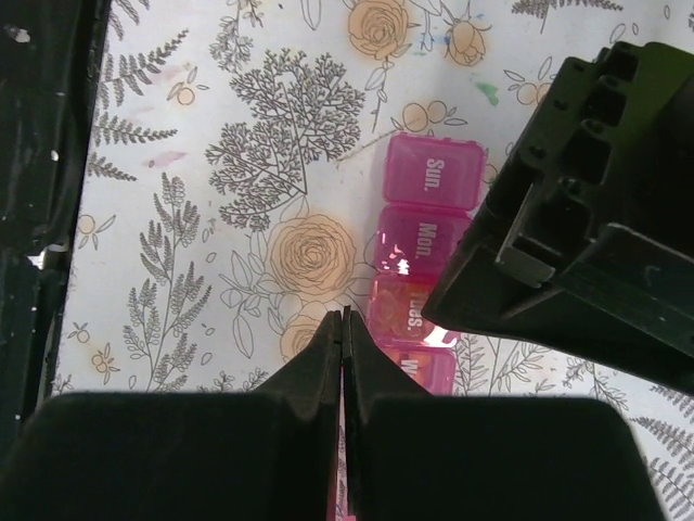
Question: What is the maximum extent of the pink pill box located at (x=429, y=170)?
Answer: 3.8 centimetres

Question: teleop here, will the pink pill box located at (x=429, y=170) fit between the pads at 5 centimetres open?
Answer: yes

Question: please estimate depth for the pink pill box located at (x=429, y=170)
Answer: 16.9 centimetres

